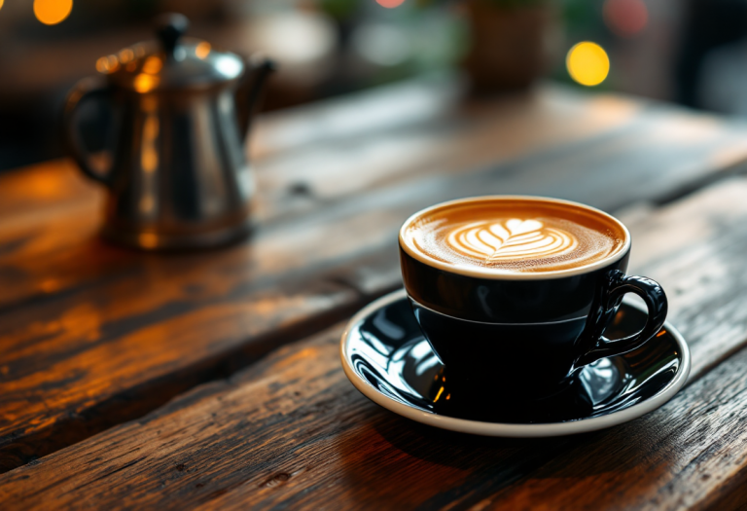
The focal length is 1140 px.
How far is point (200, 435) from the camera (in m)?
0.545
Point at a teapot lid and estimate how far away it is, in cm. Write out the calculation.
Location: (170, 60)
Edges: (96, 64), (242, 60)
Size in the image = √((242 - 96)² + (64 - 60)²) = 146 px
Physical size ≈ 9.9 cm
Depth = focal length × physical size / size in the image = 1140 × 9.9 / 146 = 77.3 cm
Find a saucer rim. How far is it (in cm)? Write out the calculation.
Location: (509, 426)
Edges: (345, 374), (678, 391)
Size in the image = √((678 - 345)² + (391 - 374)²) = 333 px
Physical size ≈ 14.4 cm
Depth = focal length × physical size / size in the image = 1140 × 14.4 / 333 = 49.3 cm
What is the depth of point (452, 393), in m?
0.541
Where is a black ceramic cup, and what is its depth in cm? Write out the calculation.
Location: (524, 314)
Edges: (413, 309), (664, 318)
Size in the image = √((664 - 413)² + (318 - 309)²) = 251 px
Physical size ≈ 11.4 cm
Depth = focal length × physical size / size in the image = 1140 × 11.4 / 251 = 51.8 cm
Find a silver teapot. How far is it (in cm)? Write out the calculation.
Location: (173, 139)
Edges: (171, 248), (173, 15)
Size in the image = √((173 - 171)² + (248 - 15)²) = 233 px
Physical size ≈ 15.9 cm
Depth = focal length × physical size / size in the image = 1140 × 15.9 / 233 = 77.8 cm
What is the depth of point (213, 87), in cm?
77.0
